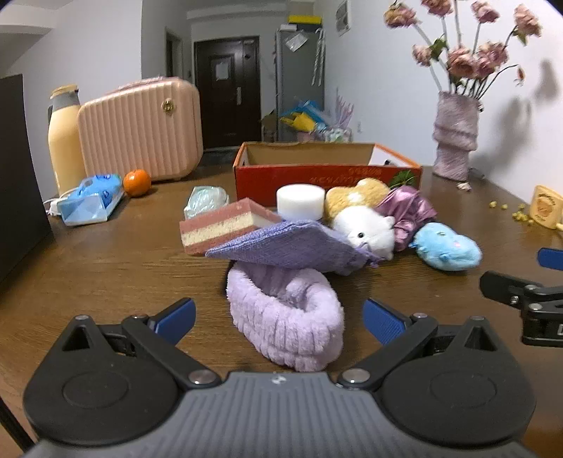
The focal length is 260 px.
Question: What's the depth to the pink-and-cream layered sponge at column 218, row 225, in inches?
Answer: Somewhere near 8.4 inches.

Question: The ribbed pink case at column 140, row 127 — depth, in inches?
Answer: The ribbed pink case at column 140, row 127 sits about 19.9 inches away.

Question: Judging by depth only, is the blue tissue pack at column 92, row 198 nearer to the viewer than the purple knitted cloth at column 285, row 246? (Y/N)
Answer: N

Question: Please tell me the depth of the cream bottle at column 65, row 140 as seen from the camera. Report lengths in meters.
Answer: Depth: 0.489 meters.

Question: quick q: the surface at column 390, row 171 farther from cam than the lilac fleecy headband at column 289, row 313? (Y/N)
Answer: Y

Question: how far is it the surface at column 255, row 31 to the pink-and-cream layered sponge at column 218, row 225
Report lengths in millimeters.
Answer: That's roughly 5130 millimeters.

